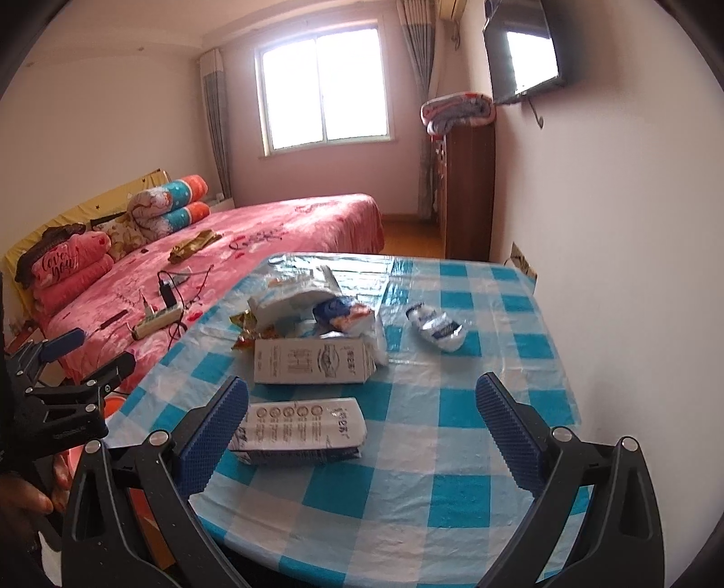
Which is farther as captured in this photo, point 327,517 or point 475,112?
point 475,112

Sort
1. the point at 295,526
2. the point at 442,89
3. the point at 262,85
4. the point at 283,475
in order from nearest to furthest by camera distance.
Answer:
1. the point at 295,526
2. the point at 283,475
3. the point at 442,89
4. the point at 262,85

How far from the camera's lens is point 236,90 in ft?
7.427

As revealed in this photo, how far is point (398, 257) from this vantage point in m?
0.612

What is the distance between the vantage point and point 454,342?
0.350 metres

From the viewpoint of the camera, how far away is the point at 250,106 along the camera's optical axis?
2.370 m

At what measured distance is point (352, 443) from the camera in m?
0.222

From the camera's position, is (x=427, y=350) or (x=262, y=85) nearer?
(x=427, y=350)

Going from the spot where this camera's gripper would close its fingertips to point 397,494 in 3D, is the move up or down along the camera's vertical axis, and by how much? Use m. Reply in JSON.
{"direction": "down", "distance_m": 0.137}

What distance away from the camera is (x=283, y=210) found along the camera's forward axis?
169.6 cm

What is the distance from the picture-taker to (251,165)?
274.0cm

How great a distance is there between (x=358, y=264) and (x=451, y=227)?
127.8 cm

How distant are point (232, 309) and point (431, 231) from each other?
2.230 m

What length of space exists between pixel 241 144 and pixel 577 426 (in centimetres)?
350.1

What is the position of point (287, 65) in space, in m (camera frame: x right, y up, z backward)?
(-0.848, 2.541, -2.134)

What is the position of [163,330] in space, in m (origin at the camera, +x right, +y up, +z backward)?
(-0.547, -0.085, -0.607)

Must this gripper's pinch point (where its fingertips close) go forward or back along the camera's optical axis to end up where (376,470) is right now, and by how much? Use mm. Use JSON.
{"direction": "forward", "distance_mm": 97}

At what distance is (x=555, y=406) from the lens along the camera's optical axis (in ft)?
0.833

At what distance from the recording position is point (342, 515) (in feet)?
0.614

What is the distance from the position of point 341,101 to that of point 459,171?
1.710 meters

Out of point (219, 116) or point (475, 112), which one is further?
point (219, 116)

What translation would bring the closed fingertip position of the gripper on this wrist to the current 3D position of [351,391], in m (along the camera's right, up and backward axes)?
(-0.017, -0.071, -0.183)

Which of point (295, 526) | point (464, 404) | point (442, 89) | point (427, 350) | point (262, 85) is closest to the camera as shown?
point (295, 526)

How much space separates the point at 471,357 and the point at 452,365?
0.104 ft

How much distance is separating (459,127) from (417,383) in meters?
1.546

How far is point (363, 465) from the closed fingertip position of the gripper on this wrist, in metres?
0.159

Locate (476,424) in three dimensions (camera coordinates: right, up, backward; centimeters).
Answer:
(11.8, -13.2, -25.7)
